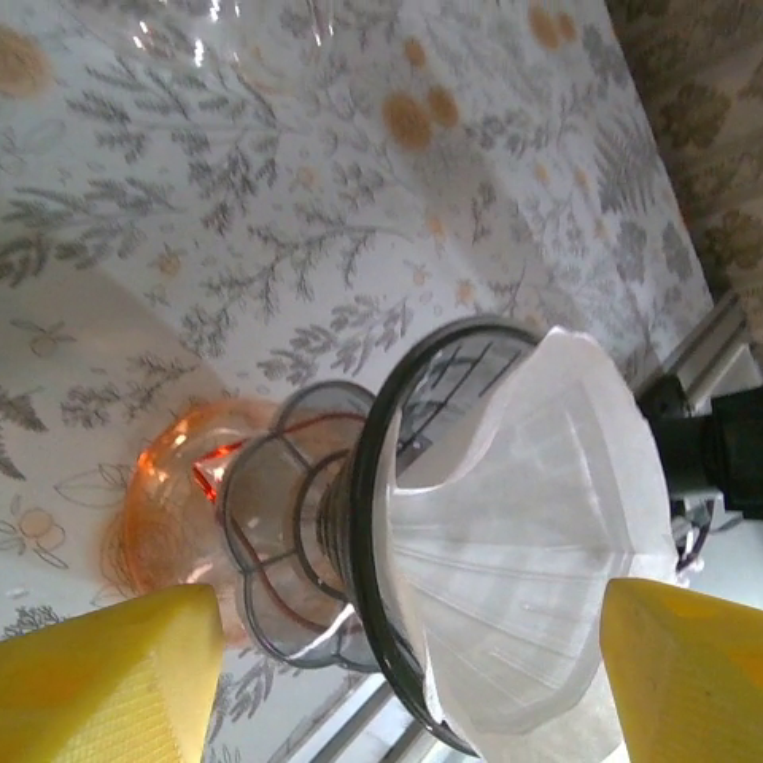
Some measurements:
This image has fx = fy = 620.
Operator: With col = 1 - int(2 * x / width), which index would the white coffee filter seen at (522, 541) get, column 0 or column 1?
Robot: column 0
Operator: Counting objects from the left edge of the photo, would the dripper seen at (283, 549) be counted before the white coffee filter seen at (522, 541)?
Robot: yes
